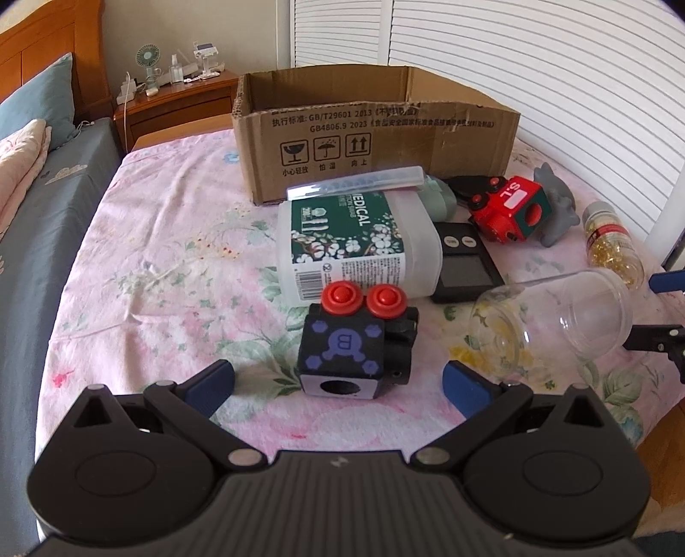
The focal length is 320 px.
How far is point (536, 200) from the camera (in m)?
0.182
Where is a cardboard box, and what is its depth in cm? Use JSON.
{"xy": [308, 124], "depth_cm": 20.0}
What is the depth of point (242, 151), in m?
0.202
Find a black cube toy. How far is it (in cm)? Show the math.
Pixel: (355, 347)
Opposite edges: (302, 333), (411, 347)
Size in pixels = √((411 − 302)² + (347 − 333)²) = 110 px
Actual size ≈ 4.7 cm
Depth = focal length × actual size / size in pixels = 320 × 4.7 / 110 = 13.7 cm
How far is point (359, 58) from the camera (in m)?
0.820
